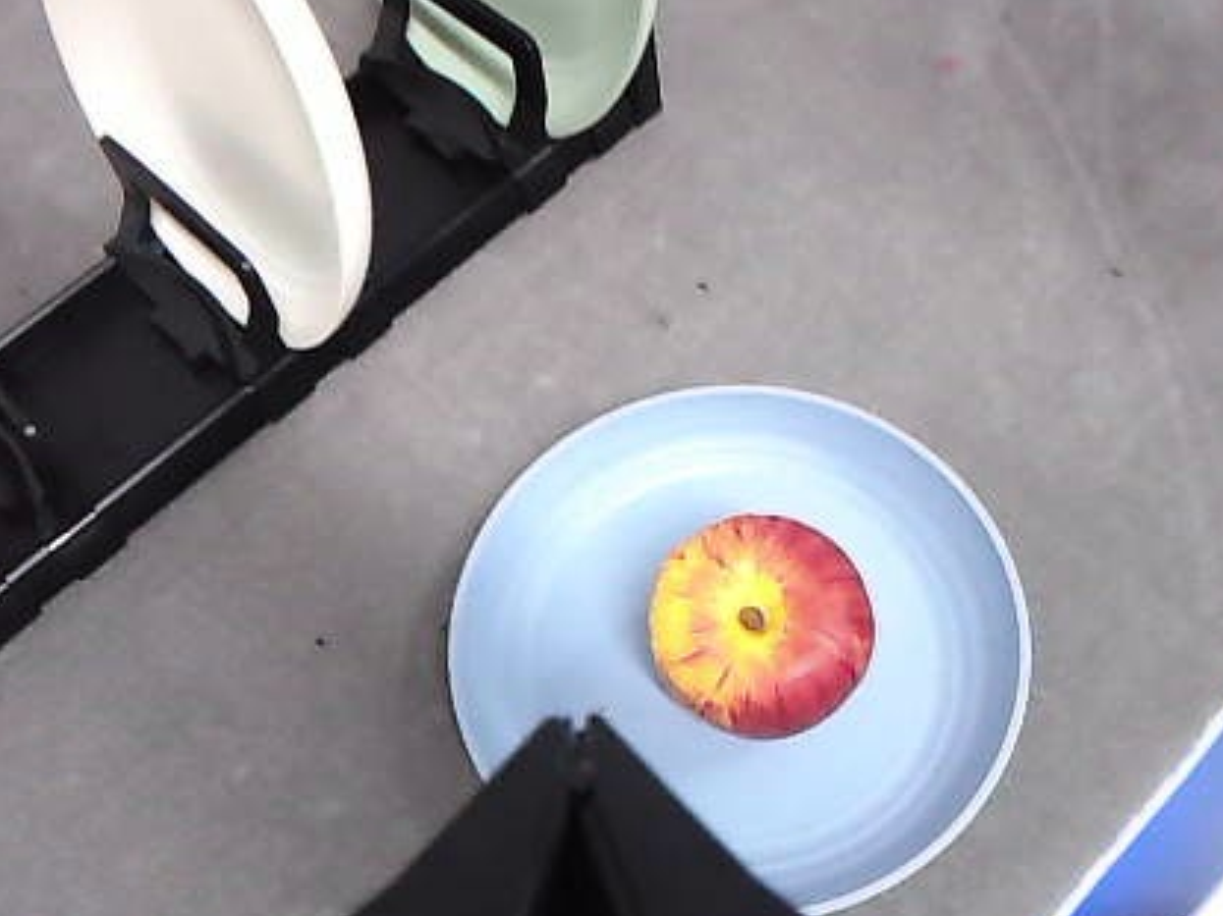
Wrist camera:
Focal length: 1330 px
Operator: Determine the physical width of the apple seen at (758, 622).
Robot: 3.0 inches
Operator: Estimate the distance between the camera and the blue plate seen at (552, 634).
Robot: 19.4 inches
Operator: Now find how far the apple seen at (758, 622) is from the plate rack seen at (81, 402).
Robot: 12.0 inches
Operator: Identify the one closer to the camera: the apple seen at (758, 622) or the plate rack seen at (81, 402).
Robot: the apple
